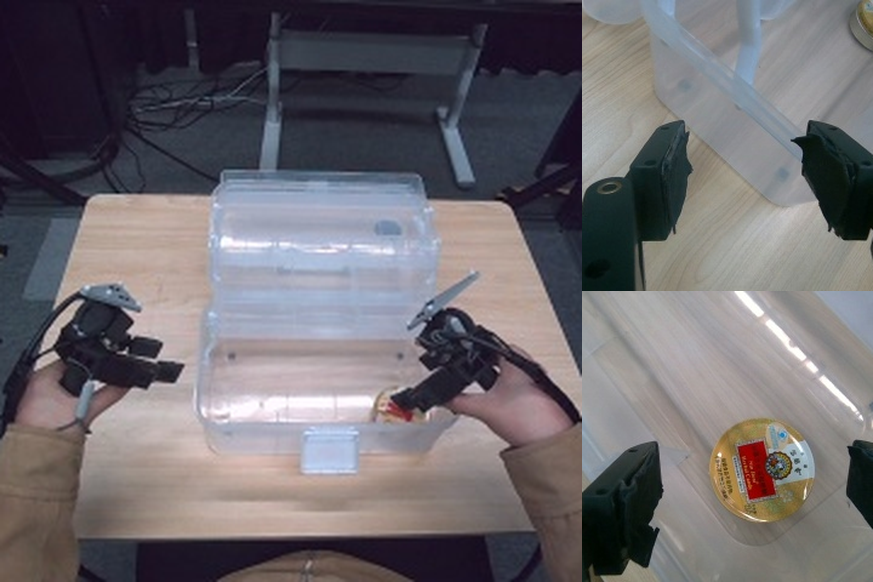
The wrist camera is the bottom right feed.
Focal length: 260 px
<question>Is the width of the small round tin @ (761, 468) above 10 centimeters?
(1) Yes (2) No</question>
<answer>2</answer>
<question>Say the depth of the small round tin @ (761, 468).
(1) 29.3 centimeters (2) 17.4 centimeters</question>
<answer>2</answer>
